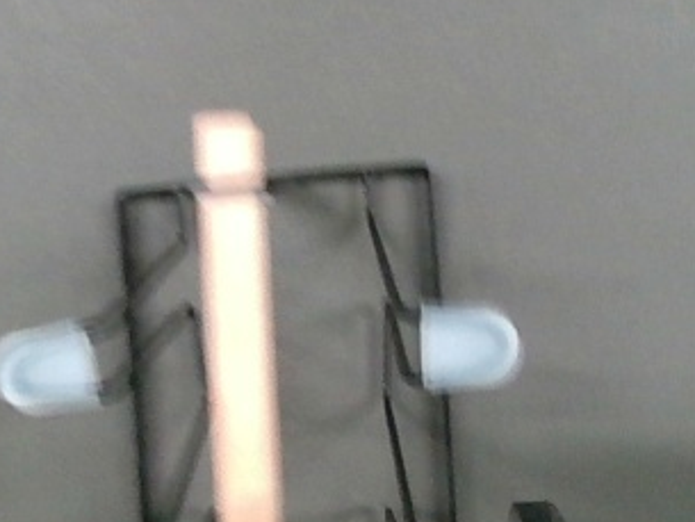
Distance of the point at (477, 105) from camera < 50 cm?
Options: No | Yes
Yes
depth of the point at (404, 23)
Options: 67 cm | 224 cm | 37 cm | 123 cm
37 cm
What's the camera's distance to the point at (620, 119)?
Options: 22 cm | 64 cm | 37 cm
37 cm
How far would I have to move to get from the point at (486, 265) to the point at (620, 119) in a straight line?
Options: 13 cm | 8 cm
8 cm
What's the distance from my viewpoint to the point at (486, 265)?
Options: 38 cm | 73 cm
38 cm
